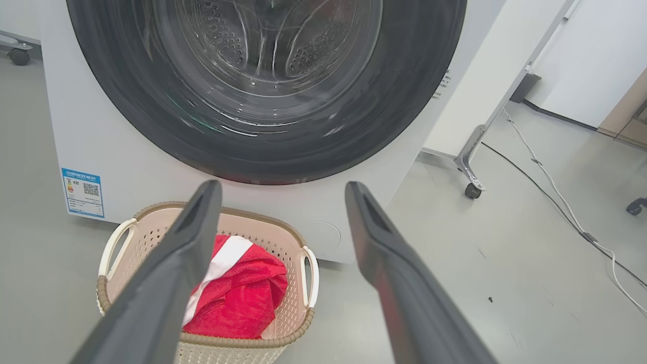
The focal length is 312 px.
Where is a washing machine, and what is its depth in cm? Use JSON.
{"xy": [91, 145], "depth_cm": 50.2}
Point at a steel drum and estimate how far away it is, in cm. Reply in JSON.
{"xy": [263, 37], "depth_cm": 44.8}
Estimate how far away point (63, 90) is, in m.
0.454
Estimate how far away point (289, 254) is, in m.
0.512
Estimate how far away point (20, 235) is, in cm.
48.3
